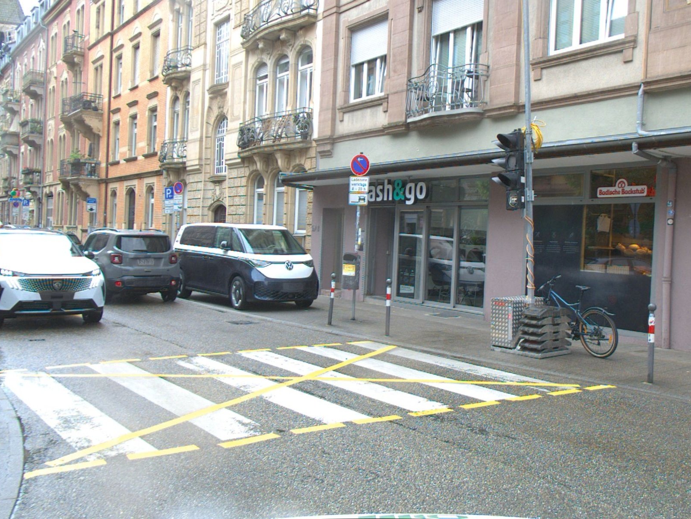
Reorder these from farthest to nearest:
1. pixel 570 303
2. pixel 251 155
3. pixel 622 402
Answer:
1. pixel 251 155
2. pixel 570 303
3. pixel 622 402

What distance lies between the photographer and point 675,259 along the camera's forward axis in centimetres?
1099

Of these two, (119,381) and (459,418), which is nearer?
(459,418)

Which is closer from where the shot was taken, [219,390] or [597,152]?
[219,390]

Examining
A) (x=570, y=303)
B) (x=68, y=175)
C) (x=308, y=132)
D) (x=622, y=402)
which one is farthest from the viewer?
(x=68, y=175)

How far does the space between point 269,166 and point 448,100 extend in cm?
846

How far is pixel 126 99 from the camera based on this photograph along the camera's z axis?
3595cm

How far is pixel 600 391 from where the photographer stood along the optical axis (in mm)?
7902

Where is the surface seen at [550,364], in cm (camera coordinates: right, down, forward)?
(287, 139, 964)

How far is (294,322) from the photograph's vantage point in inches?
543

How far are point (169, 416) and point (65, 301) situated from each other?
6.52 metres

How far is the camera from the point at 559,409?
6889 millimetres

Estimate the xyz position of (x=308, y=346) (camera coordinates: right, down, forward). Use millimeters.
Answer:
(-572, 1264, 10754)

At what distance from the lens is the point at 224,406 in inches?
267

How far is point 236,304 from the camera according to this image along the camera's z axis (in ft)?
52.2

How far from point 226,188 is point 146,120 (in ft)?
31.3

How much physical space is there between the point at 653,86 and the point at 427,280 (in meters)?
6.66

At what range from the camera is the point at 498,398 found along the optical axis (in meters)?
7.37

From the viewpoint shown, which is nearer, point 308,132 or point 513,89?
point 513,89

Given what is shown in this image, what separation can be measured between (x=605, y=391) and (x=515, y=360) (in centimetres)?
205

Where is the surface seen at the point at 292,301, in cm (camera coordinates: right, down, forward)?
(-122, 92, 1614)

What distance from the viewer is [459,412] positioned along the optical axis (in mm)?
6688

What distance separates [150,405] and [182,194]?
18.7 m
